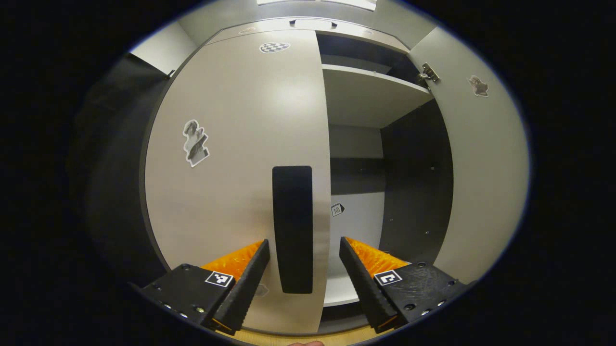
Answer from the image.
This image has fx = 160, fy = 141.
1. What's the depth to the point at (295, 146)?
13.5cm
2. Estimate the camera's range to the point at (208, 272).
6.3cm
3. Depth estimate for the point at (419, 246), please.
25.1cm
